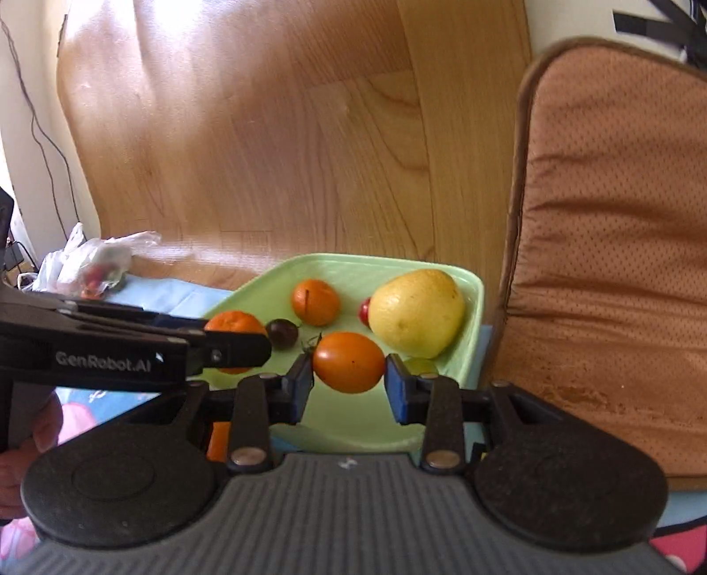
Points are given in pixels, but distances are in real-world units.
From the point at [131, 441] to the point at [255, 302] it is 8.0 inches.
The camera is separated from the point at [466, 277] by 8.8 inches.
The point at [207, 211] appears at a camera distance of 15.1 inches.
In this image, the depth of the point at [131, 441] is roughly 2.1 inches.
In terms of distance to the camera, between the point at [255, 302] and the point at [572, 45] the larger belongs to the point at [255, 302].
